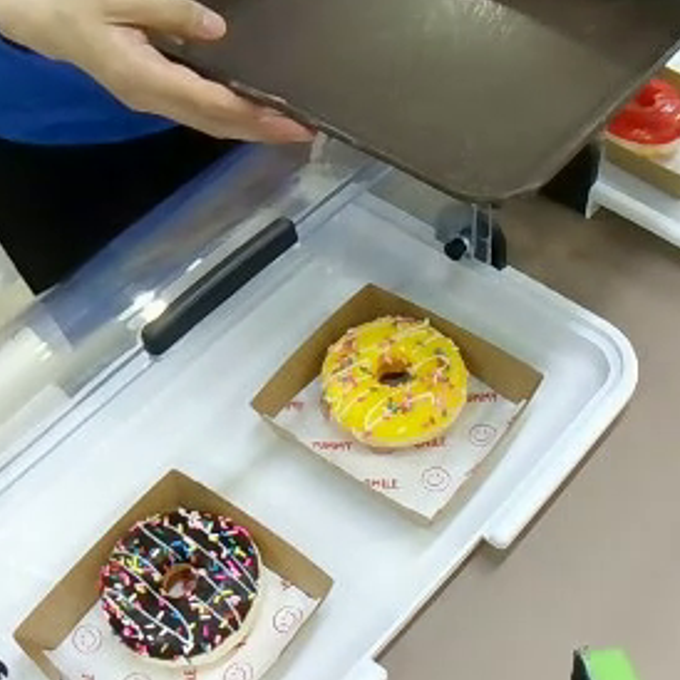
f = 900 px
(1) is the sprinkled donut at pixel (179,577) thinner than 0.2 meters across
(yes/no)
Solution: yes
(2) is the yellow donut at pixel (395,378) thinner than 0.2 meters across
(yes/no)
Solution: yes
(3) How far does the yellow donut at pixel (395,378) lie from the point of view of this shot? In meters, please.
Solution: roughly 0.578 meters
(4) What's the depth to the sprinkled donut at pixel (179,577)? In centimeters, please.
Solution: roughly 49.8 centimeters
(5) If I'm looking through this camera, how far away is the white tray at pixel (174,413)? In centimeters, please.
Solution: roughly 60.4 centimeters
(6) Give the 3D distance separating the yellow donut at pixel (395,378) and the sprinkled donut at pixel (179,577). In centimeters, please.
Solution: roughly 19.1 centimeters
